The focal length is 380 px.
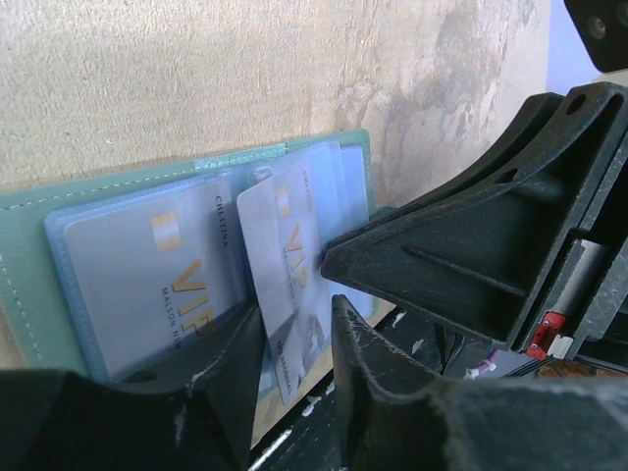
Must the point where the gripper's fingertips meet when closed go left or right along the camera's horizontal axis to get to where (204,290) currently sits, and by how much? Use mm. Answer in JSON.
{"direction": "left", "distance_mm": 30}

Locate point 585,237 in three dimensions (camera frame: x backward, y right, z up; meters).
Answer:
(-0.132, 0.093, 0.000)

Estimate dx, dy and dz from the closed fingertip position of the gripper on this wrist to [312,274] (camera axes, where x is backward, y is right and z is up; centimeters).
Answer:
(-1.9, 0.5, 0.9)

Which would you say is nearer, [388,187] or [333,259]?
[333,259]

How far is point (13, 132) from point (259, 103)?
0.08 m

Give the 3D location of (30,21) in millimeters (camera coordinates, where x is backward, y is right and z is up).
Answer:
(-90, -69, 52)

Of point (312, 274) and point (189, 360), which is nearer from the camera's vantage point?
point (189, 360)

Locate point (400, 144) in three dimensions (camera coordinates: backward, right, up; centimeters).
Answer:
(-22.7, 4.9, 5.6)

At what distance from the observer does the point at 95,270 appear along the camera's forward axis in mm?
100

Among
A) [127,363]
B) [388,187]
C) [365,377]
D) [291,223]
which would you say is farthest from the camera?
[388,187]

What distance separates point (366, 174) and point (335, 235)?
39 mm

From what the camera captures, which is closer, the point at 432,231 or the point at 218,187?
the point at 218,187

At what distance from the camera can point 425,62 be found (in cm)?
23.6

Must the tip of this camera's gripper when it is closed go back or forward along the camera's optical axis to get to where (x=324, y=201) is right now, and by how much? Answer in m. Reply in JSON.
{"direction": "forward", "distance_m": 0.022}

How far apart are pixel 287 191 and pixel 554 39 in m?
0.50

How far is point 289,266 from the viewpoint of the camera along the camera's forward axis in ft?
0.49

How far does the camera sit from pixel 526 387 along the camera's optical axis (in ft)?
0.11

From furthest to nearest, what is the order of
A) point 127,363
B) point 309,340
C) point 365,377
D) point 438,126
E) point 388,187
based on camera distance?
point 438,126
point 388,187
point 309,340
point 127,363
point 365,377

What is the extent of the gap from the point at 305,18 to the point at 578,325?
158 millimetres

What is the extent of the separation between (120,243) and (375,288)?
0.10m

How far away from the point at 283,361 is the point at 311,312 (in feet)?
0.09

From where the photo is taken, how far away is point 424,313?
155 mm

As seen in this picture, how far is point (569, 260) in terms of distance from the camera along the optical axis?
0.13 metres

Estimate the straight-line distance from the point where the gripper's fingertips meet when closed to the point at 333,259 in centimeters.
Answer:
2.5

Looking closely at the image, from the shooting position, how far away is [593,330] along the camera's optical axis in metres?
0.13

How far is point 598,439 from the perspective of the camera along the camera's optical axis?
30mm

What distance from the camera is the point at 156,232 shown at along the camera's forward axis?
112 millimetres
